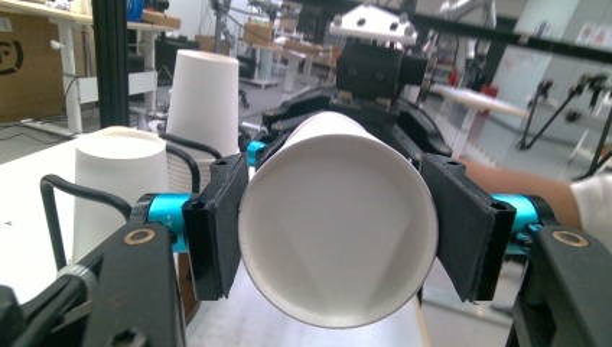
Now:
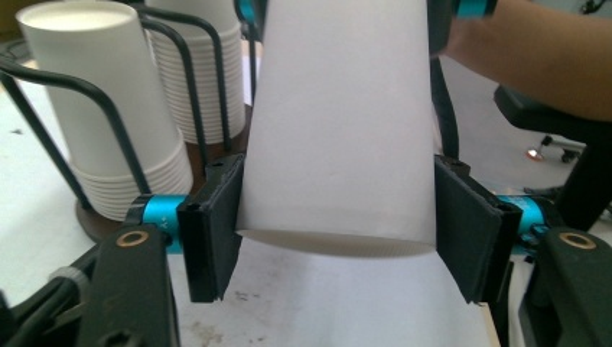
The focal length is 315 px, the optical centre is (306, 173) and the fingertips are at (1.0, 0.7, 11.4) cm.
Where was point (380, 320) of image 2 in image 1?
out of view
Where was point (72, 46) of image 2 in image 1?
[110, 169]
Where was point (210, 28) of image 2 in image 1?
[218, 155]
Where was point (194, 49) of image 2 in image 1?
[201, 169]
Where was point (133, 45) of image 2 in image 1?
[157, 169]
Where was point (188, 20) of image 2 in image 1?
[201, 148]
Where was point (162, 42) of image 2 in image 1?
[175, 161]
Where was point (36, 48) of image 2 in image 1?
[79, 167]
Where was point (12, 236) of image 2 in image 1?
out of view
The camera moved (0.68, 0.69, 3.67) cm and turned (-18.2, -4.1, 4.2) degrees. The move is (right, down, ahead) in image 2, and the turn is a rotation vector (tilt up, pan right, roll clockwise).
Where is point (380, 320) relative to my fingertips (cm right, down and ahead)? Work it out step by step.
In image 1: out of view, so can't triangulate
Depth ≈ 20.4 cm
Right of the camera = (x - centre x) * depth / focal length = (380 - 306) * 20.4 / 315 = 4.8 cm
Down from the camera = (y - centre y) * depth / focal length = (320 - 173) * 20.4 / 315 = 9.5 cm
Offset = (right, down, depth) - fingertips = (4.8, 9.5, 20.4) - (1.0, 0.7, 11.4) = (3.8, 8.8, 9.0) cm
Would the fingertips close on that exact spot? no
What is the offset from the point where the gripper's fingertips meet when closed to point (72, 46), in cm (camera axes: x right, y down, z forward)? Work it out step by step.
In image 1: (110, 169)
Lens distortion: small
With the camera's turn undone = (110, 169) rotated by (18.2, 4.1, -4.2) degrees = (128, 82)
Parallax in x = 128 - 72 = 56 px
Pixels from centre = 128 - 306 = -178 px
Depth = (focal length * move right - pixels from centre * move ahead) / parallax = (315 * 0.68 - (-178) * 3.67) / 56 = (214.2 - (-653.26)) / 56 = 867.46 / 56 = 15.5 cm
Right of the camera = (x - centre x) * depth / focal length = (72 - 306) * 15.5 / 315 = -11.5 cm
Down from the camera = (y - centre y) * depth / focal length = (46 - 173) * 15.5 / 315 = -6.2 cm
Offset = (right, down, depth) - fingertips = (-11.5, -6.2, 15.5) - (1.0, 0.7, 11.4) = (-12.5, -6.9, 4.1) cm
Would the fingertips close on that exact spot? no
